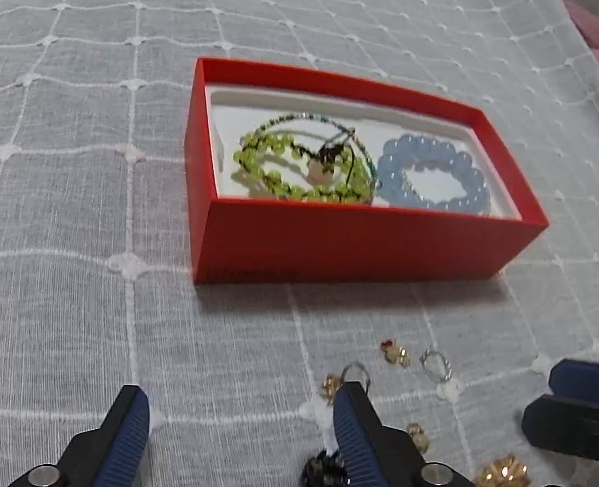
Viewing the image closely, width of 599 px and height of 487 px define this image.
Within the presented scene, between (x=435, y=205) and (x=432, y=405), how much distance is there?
0.092 meters

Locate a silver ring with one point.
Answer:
(437,365)

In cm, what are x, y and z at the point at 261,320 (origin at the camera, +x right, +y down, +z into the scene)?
(-1.5, 3.1, 16.6)

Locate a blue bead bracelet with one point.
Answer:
(435, 174)

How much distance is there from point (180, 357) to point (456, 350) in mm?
130

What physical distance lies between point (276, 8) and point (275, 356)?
1.224 ft

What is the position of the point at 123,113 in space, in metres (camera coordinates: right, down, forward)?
(-0.099, -0.077, 0.216)

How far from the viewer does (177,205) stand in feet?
0.618

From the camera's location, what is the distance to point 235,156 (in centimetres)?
16.3

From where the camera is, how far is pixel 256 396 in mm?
146

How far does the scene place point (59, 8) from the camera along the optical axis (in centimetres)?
28.5

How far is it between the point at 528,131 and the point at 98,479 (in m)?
0.460

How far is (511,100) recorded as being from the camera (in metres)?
0.420

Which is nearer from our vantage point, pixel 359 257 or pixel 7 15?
pixel 359 257

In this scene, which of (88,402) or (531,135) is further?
(531,135)

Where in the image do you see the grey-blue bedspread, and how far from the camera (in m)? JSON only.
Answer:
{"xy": [16, 179], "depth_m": 0.166}

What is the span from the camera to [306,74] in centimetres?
19.4

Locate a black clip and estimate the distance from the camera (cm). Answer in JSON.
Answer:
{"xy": [324, 482], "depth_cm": 12.5}

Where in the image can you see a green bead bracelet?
[273, 168]

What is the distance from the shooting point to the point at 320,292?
186mm

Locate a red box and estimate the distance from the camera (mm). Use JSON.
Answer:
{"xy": [360, 240], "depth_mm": 167}

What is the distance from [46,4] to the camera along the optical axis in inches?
11.30

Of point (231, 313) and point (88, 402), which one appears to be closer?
point (88, 402)
